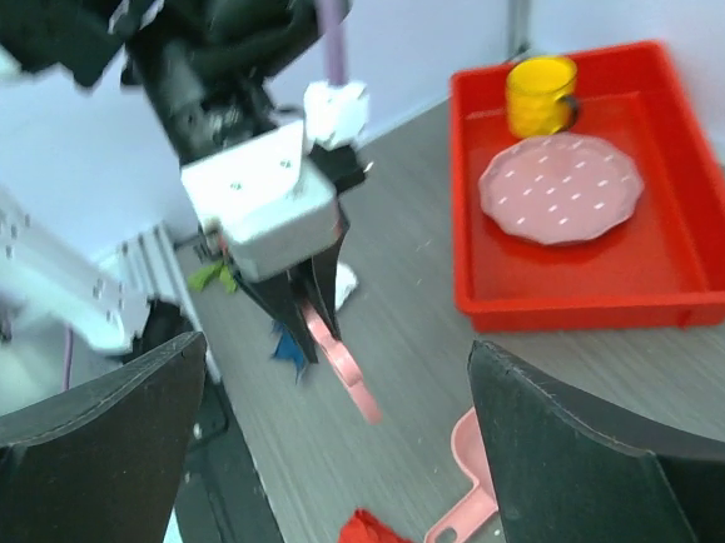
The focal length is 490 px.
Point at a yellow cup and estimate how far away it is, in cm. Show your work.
Location: (540, 91)
Endpoints: (540, 56), (540, 134)
Span in the image = 134 - 56 = 78 px
Physical span ≈ 10.7 cm
Distance from the camera = focal length × physical span / span in the image = 490 × 10.7 / 78 = 67.2 cm
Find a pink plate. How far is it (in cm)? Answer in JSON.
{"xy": [560, 185], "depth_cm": 65.0}
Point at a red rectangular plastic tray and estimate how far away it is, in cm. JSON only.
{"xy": [569, 313], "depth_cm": 51.0}
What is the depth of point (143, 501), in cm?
10.3
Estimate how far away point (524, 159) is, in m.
0.691
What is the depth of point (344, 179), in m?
0.180
